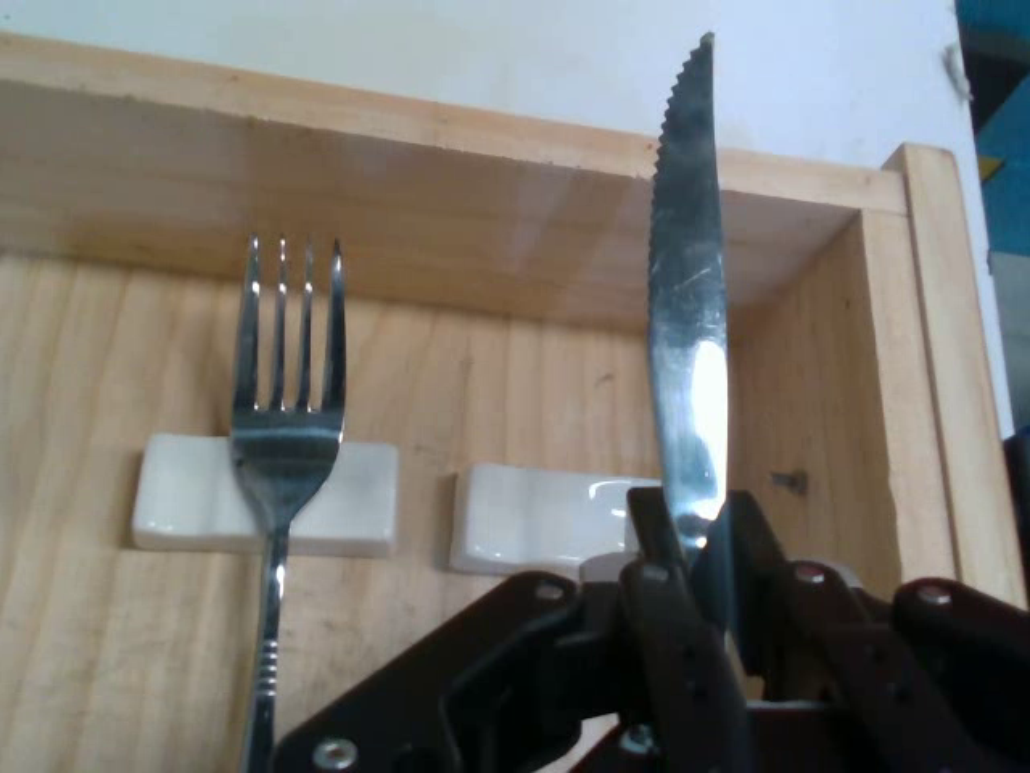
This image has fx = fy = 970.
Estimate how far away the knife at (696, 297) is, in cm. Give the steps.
Real span ≈ 1.3 cm
Edges: (649, 297), (725, 297)
Span in pixels = 725 - 649 = 76 px
Distance from the camera = focal length * real span / span in pixels = 970 * 1.3 / 76 = 16.6 cm
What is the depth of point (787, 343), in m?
0.310
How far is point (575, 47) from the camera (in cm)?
42.7
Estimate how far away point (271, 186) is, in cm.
28.3
